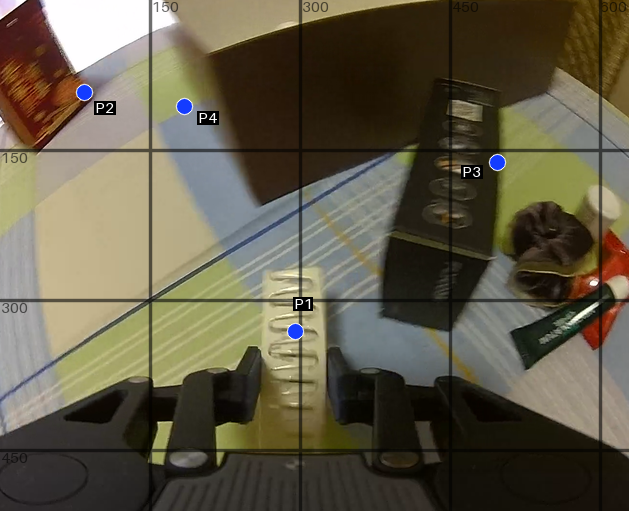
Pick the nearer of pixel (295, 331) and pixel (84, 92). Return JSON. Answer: {"result": "pixel (295, 331)"}
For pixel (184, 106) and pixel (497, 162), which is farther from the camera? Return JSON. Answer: {"result": "pixel (184, 106)"}
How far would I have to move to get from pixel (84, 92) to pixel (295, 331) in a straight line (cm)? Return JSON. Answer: {"result_cm": 41.3}
